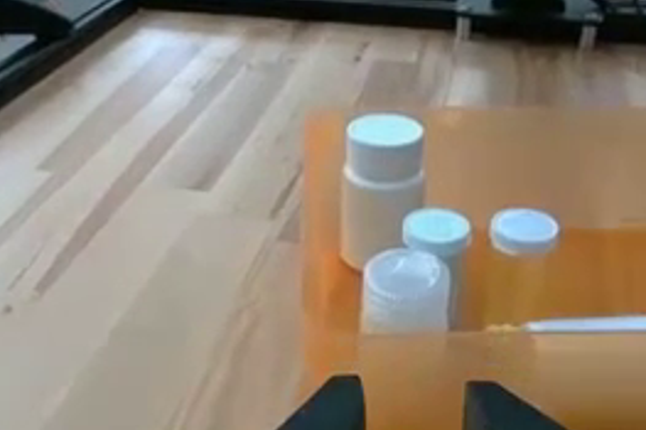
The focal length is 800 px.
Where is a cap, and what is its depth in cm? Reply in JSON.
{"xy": [526, 229], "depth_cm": 31.3}
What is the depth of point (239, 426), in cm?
31.1
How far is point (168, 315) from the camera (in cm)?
36.9
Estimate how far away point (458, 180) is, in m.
0.426
